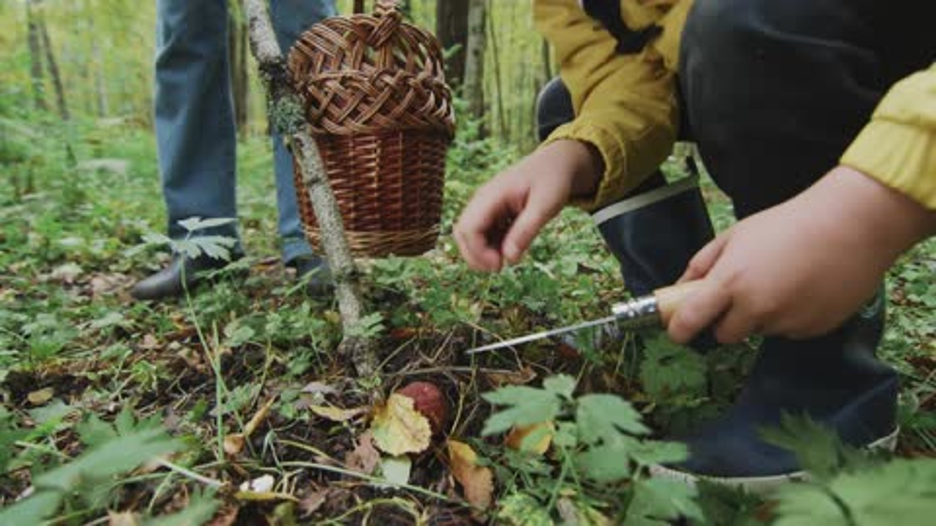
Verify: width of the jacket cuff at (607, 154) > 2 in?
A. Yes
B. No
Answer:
A. Yes
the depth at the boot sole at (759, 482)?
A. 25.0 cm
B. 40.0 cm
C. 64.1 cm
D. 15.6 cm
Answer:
C. 64.1 cm
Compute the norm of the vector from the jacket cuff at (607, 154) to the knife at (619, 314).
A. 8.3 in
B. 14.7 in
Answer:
A. 8.3 in
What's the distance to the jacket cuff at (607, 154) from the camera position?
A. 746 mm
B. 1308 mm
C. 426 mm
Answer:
A. 746 mm
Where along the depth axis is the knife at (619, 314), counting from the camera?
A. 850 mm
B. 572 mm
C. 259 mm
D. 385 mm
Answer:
B. 572 mm
